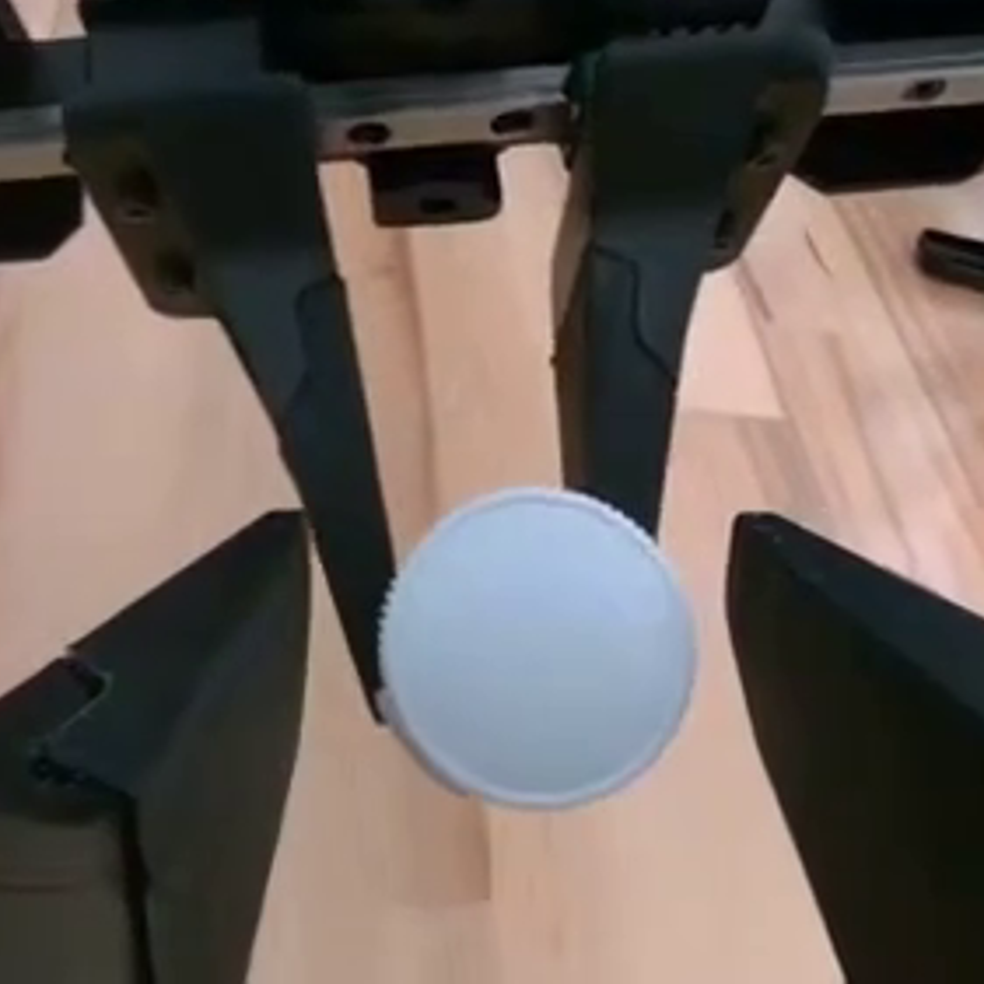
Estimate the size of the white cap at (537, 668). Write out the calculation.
True span ≈ 2.6 cm
Endpoints: (537, 488), (537, 807)
Span in the image = 807 - 488 = 319 px
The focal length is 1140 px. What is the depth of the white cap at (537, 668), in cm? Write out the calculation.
Distance = focal length × true span / span in the image = 1140 × 2.6 / 319 = 9.3 cm
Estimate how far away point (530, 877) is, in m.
0.27
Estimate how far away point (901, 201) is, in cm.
53.5
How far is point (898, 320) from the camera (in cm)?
46.9
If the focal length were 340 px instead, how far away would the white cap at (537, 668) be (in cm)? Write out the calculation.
Distance = focal length × true span / span in the image = 340 × 2.6 / 319 = 2.8 cm
